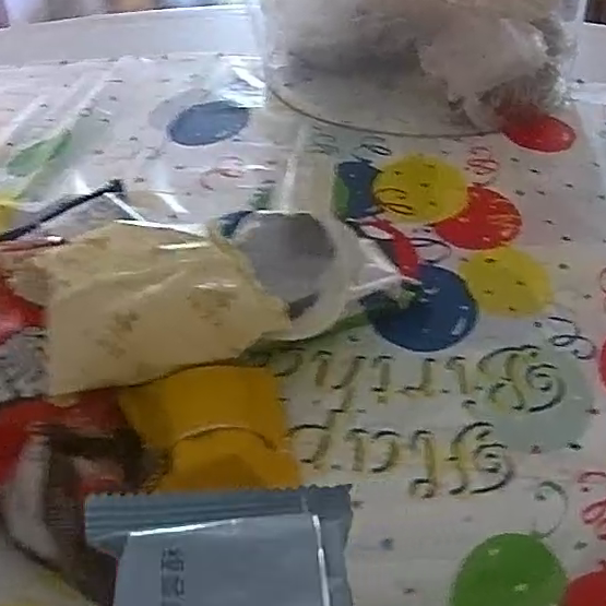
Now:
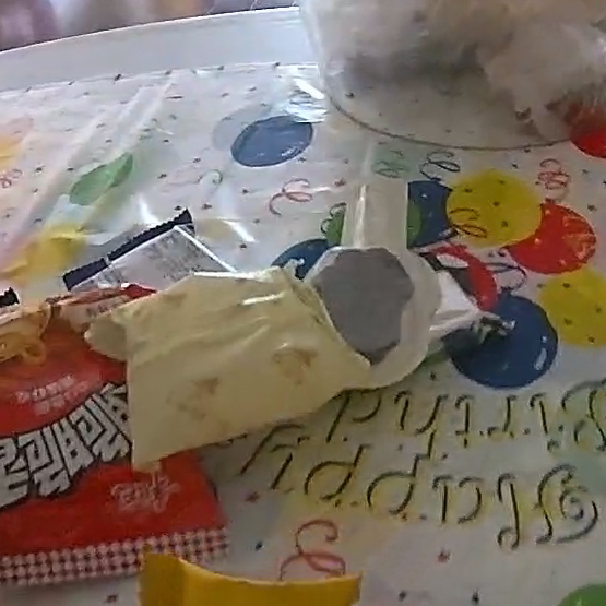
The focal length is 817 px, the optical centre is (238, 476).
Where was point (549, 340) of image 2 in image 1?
[470, 308]
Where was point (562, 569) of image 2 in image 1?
[476, 519]
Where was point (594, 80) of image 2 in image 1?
[527, 72]
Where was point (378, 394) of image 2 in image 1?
[298, 351]
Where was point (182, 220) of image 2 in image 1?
[114, 188]
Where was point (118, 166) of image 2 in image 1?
[56, 142]
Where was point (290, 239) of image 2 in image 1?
[219, 210]
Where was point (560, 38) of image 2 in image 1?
[496, 31]
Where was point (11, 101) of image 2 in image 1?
out of view
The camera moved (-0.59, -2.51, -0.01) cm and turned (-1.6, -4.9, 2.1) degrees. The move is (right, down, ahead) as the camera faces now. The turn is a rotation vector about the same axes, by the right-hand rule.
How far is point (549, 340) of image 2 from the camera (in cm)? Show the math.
In image 1: (470, 308)
Lens distortion: too large to triangulate
Estimated depth ≈ 29.1 cm
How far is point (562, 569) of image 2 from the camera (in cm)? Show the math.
In image 1: (476, 519)
Lens distortion: too large to triangulate
Estimated depth ≈ 23.6 cm
